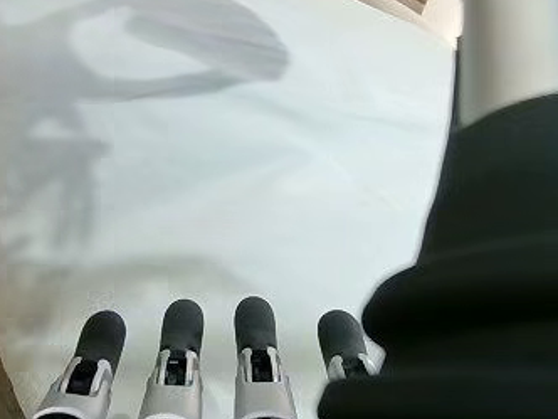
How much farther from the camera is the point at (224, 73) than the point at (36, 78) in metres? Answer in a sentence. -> The camera's distance to the point at (224, 73) is greater than its distance to the point at (36, 78) by 0.051 meters.
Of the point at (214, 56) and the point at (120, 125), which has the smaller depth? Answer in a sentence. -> Checking the point at (214, 56) against the point at (120, 125), the one with less depth is the point at (120, 125).
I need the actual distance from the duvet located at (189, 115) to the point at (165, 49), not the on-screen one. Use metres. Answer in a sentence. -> The distance separating the duvet located at (189, 115) and the point at (165, 49) is roughly 0.072 meters.
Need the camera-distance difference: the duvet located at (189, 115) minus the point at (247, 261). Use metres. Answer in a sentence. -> In this image, the duvet located at (189, 115) is behind the point at (247, 261) by roughly 0.063 meters.
